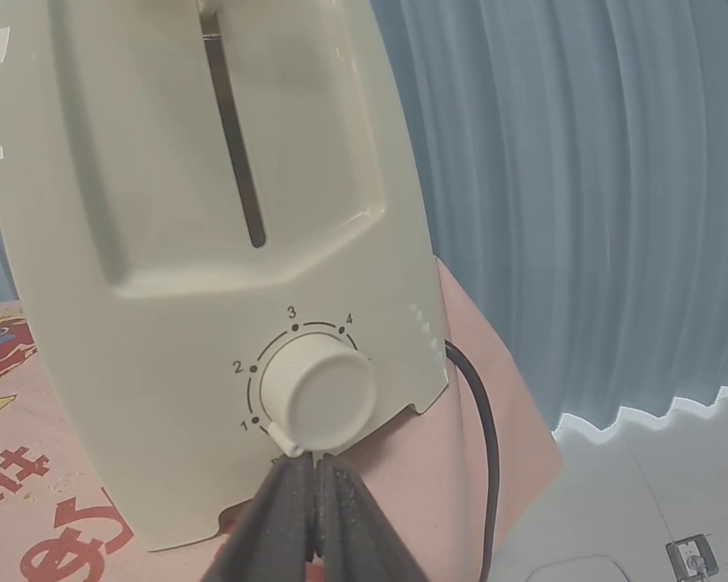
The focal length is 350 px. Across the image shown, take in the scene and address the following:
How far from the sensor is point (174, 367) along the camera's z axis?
7.4cm

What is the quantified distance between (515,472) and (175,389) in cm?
30.5

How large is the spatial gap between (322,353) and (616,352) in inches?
42.76

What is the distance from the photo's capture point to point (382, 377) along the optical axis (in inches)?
4.36

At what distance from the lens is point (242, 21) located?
71 mm

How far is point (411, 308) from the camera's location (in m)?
0.118

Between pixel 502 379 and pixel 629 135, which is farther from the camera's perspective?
pixel 629 135

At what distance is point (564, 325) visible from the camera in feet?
2.925

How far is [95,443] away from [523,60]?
0.929 m

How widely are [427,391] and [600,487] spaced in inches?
41.24

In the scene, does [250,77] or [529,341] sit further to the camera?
[529,341]

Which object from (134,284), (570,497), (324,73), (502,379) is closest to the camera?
(134,284)

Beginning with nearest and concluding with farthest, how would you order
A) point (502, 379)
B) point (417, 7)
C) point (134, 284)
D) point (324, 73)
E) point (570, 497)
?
point (134, 284)
point (324, 73)
point (502, 379)
point (417, 7)
point (570, 497)

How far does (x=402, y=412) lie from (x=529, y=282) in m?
0.849

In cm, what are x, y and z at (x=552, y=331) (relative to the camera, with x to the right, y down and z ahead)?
(51.8, 11.3, 91.2)

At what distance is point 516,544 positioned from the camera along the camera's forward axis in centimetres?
70.8

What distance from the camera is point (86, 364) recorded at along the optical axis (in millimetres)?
65

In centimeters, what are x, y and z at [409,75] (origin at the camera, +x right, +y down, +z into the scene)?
(11.6, -49.3, 72.8)

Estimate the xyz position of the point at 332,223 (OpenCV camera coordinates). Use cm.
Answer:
(-0.9, -1.9, 9.7)

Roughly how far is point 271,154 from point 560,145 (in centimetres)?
85.0

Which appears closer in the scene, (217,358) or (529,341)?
(217,358)

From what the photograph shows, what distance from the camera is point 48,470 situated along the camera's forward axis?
0.112m

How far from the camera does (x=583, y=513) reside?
74.3cm
